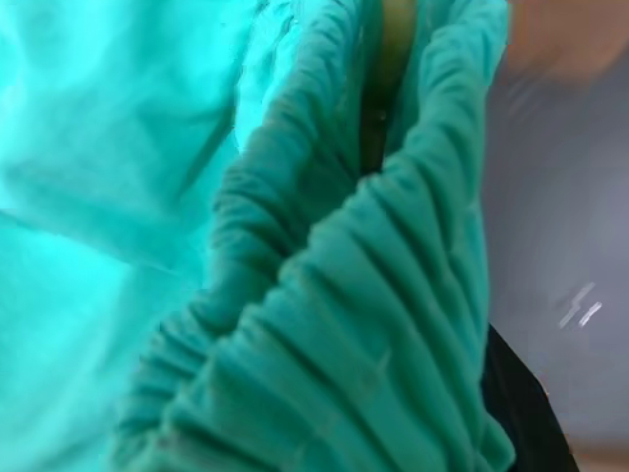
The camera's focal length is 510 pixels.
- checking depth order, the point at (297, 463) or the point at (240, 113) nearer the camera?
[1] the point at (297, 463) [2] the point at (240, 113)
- 1
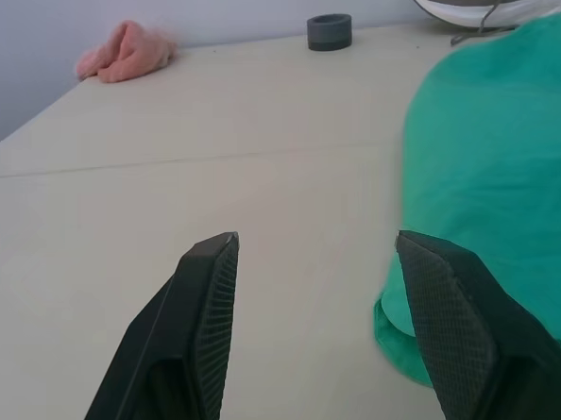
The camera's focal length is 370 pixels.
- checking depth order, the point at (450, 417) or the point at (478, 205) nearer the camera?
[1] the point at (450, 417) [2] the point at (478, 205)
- 1
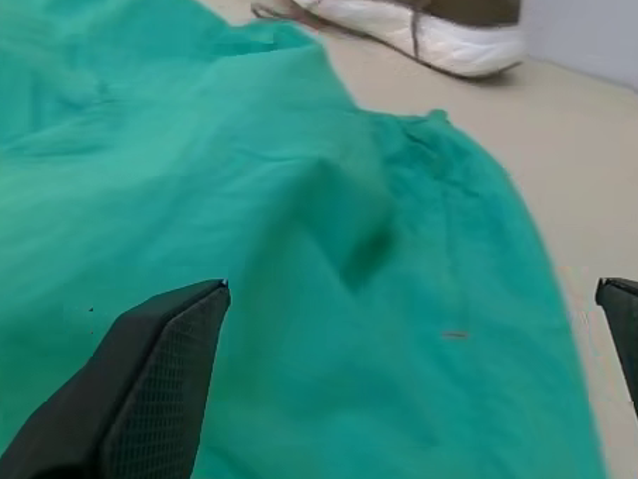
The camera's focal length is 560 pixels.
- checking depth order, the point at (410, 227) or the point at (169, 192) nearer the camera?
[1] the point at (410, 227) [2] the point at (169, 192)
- 2
